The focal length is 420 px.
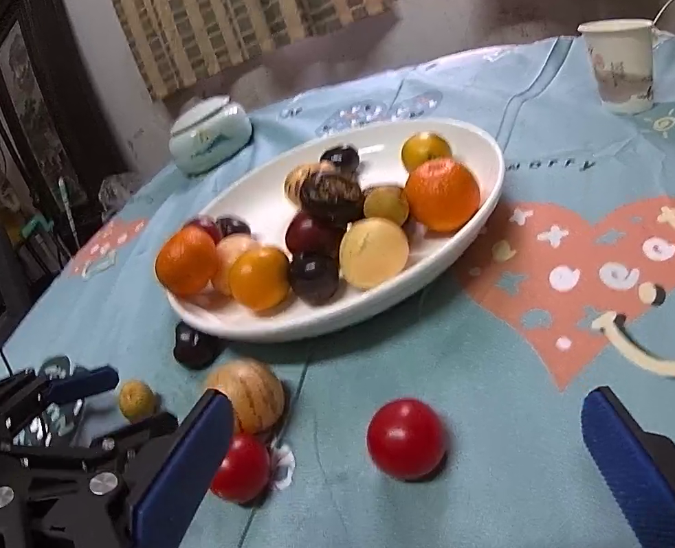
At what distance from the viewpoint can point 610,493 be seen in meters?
0.110

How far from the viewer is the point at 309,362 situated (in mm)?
226

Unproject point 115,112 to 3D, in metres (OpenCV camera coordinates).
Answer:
(-0.960, -0.659, 1.508)

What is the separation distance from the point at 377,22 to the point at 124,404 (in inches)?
43.74

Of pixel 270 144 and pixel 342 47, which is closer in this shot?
pixel 270 144

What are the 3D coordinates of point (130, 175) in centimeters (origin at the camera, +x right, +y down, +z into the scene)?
(-69.2, -31.5, 124.7)

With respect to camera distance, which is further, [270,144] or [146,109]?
[146,109]

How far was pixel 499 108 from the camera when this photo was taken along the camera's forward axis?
0.376 meters

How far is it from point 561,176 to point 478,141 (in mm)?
66

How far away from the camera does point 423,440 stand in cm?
14.1

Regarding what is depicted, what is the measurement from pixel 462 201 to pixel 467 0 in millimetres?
958

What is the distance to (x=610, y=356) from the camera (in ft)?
0.496

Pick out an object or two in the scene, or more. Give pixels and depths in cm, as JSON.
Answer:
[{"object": "pale lidded jar", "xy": [210, 134], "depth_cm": 58.5}, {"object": "white oval plate", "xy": [346, 317], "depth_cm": 20.6}, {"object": "paper cup", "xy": [619, 65], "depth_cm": 27.2}]

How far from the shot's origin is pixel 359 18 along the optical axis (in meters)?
0.950

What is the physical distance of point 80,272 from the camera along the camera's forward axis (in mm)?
506

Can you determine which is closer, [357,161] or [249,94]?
[357,161]

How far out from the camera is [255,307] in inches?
9.89

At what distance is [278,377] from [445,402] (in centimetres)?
9.5
